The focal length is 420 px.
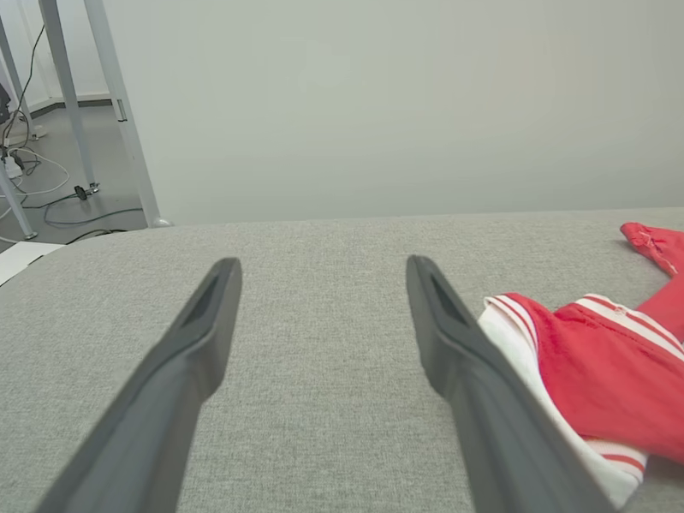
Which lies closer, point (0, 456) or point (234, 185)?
point (0, 456)

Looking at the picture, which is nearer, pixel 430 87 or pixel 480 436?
pixel 480 436

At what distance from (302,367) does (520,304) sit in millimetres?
134

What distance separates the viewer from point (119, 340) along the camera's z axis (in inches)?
11.62

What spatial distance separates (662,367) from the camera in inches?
9.19

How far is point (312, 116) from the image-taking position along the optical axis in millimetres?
619

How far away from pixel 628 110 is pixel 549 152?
114 millimetres

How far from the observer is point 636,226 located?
1.255 ft

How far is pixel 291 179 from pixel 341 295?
0.392m

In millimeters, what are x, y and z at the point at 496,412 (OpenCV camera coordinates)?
(24, 25, 69)

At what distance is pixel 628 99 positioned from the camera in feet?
1.957

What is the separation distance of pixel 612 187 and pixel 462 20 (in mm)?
351

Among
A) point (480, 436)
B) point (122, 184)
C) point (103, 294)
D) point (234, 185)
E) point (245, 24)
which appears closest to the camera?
point (480, 436)

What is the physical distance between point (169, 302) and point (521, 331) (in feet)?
0.839

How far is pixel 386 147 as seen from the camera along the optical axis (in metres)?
0.642

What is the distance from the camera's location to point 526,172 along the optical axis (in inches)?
25.95

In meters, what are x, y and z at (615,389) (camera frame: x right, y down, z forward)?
(0.132, 0.064, 0.212)

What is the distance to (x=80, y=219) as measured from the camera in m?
1.291

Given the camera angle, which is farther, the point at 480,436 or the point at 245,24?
the point at 245,24

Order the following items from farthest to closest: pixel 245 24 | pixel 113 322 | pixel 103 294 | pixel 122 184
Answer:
pixel 122 184 → pixel 245 24 → pixel 103 294 → pixel 113 322

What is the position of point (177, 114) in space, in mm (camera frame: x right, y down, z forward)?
(-255, -222, 621)

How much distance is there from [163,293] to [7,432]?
0.142 meters

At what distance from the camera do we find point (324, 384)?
0.257 metres
